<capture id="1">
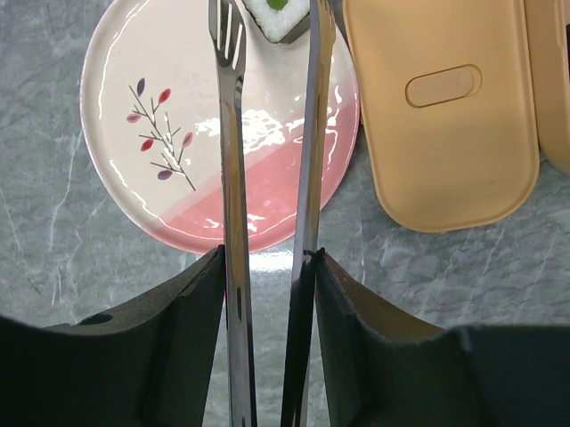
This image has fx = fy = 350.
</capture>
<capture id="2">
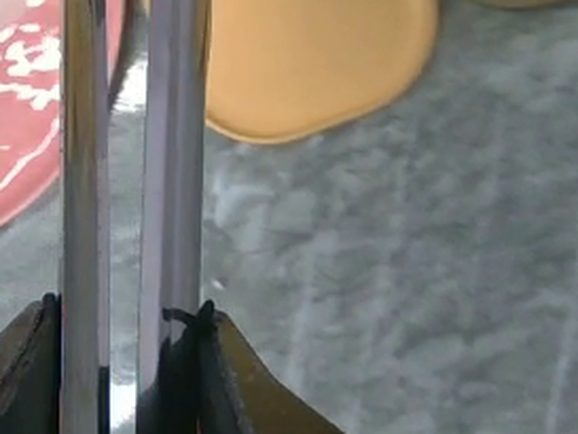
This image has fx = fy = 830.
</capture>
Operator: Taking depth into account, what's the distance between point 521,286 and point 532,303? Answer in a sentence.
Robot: From point 521,286 to point 532,303 it is 0.008 m.
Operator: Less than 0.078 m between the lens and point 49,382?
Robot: no
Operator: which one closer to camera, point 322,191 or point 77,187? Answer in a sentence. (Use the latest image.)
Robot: Out of point 322,191 and point 77,187, closest to the camera is point 77,187.
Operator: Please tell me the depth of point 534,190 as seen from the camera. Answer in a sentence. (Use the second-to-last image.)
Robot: Looking through the camera, point 534,190 is about 0.231 m away.
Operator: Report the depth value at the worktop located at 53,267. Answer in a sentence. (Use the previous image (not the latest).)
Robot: The worktop located at 53,267 sits 0.319 m from the camera.
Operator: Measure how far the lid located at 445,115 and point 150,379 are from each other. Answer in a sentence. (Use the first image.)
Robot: The real-world distance between the lid located at 445,115 and point 150,379 is approximately 0.228 m.
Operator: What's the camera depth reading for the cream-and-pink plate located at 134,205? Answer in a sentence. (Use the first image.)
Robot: Looking through the camera, the cream-and-pink plate located at 134,205 is about 0.279 m away.
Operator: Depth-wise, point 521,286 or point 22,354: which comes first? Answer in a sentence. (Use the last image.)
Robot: Looking at point 521,286 and point 22,354, what sits nearer the lens is point 22,354.
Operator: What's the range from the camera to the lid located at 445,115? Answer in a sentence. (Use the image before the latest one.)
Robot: The distance between the camera and the lid located at 445,115 comes out to 0.226 m.
